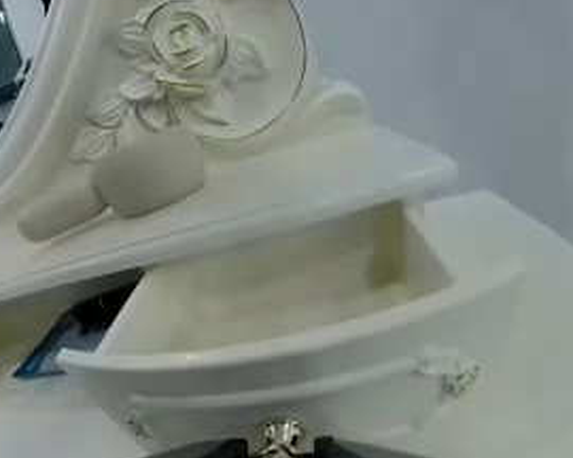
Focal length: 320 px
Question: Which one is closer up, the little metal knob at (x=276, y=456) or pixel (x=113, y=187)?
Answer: the little metal knob at (x=276, y=456)

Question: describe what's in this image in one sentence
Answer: A white, ornate vanity-style piece of furniture with a carved rose has an open, curved-front drawer, with a beige brush-like object lying on the shelf above it and the gripper at the drawer's knob.

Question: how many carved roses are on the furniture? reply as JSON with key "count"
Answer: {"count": 1}

